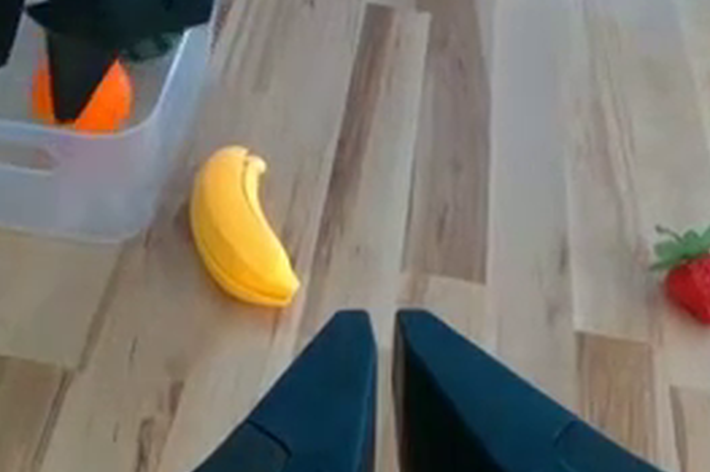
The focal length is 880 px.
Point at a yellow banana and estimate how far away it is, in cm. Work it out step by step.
Location: (241, 225)
Edges: (196, 243), (269, 223)
Apparent size = sqrt((269 - 196)**2 + (243 - 223)**2) = 76 px
Physical size ~ 3.6 cm
Distance from the camera = focal length * physical size / apparent size = 880 * 3.6 / 76 = 41.7 cm
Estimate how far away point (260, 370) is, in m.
0.396
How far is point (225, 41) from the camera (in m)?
0.556
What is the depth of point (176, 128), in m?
0.456
